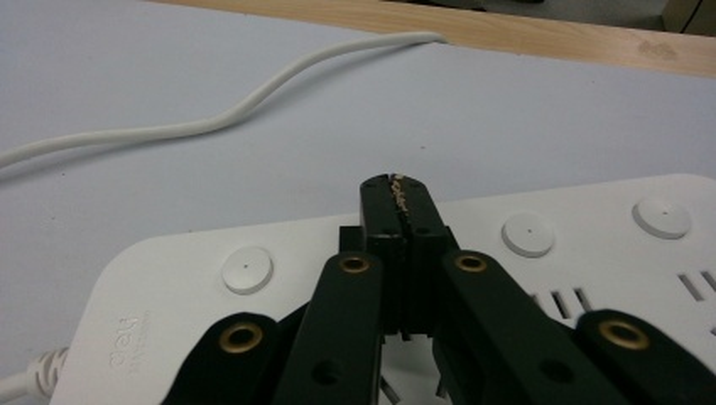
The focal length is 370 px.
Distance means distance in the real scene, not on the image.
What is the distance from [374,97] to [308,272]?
0.137 meters

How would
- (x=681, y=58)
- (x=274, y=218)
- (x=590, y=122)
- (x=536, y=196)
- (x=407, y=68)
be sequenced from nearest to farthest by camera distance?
(x=536, y=196), (x=274, y=218), (x=590, y=122), (x=407, y=68), (x=681, y=58)

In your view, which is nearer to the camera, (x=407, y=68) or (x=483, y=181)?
(x=483, y=181)

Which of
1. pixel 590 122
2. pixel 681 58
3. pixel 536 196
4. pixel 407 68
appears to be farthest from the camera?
pixel 681 58

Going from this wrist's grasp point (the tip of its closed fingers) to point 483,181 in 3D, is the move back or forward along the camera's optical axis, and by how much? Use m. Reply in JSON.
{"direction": "forward", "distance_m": 0.055}

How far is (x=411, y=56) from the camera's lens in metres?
0.239

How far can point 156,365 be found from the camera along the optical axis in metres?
0.091

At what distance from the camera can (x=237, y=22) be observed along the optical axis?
290 millimetres

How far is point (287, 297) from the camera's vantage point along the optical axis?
10.2 cm

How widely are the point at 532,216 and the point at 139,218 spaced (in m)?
0.160

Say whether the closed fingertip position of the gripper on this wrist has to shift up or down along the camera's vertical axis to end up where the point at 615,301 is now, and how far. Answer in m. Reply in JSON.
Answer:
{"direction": "down", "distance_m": 0.020}

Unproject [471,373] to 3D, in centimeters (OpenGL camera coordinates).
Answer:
(2.0, -2.9, -6.2)

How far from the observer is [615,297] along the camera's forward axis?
3.83 inches

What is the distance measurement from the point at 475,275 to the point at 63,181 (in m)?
0.207

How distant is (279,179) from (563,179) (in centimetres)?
13.1

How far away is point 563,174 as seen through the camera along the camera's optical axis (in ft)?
0.551

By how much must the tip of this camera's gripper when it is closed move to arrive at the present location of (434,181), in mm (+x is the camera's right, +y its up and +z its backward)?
(27, 16, -57)

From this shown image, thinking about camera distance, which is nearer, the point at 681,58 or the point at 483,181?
the point at 483,181

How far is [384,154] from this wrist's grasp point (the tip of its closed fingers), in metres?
0.077

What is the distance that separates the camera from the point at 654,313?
94 mm

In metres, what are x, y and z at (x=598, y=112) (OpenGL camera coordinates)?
(0.129, 0.048, -0.195)

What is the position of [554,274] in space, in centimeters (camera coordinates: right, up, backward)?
(5.5, -2.0, -10.3)

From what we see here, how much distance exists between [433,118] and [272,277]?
0.131 m

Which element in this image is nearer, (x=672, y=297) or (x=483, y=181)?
(x=672, y=297)

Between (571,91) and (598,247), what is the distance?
135 mm

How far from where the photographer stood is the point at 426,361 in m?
0.085

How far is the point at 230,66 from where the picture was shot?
0.248 metres
